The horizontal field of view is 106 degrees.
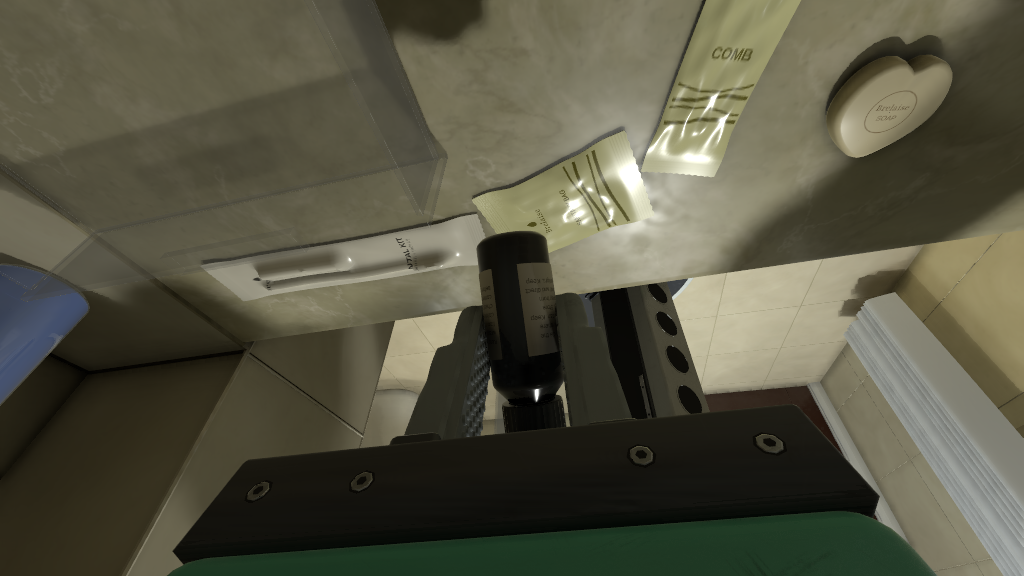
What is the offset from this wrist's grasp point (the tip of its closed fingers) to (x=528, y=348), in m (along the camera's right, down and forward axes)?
(0.001, 0.008, -0.024)

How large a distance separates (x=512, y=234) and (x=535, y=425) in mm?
70

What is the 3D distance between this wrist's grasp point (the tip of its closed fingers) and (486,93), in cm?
12.0

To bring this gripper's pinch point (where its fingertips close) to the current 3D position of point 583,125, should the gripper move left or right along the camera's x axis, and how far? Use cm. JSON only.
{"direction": "right", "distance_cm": 3.4}

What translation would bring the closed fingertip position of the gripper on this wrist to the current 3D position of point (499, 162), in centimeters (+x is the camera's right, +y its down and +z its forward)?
(-1.2, -8.7, 6.5)

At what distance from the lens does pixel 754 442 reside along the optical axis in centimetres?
6.5

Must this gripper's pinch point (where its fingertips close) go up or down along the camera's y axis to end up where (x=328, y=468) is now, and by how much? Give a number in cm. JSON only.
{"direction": "down", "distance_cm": 2.2}

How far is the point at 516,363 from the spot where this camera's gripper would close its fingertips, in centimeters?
2.7

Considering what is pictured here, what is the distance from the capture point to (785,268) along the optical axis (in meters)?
1.407

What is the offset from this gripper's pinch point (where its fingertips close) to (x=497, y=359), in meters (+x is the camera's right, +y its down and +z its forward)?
(-0.010, 0.013, -0.019)

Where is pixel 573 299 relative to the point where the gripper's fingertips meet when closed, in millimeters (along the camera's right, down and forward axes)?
(19, -9, -14)

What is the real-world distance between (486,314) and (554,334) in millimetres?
27

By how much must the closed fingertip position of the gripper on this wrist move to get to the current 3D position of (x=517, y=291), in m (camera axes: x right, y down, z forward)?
(-0.003, -0.012, -0.021)

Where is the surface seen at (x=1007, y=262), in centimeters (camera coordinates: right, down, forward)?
(134.9, -6.9, 105.9)

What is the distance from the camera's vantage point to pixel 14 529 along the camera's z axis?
0.315m

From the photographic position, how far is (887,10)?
6.71 inches

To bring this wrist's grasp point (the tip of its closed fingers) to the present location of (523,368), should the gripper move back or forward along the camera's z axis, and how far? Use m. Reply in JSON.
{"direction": "back", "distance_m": 0.024}

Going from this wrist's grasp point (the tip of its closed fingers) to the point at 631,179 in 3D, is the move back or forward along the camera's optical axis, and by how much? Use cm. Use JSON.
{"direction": "forward", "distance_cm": 6.8}

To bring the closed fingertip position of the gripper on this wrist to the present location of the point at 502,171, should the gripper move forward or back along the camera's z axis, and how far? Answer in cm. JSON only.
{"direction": "forward", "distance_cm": 6.9}

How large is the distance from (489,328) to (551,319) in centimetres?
2.4
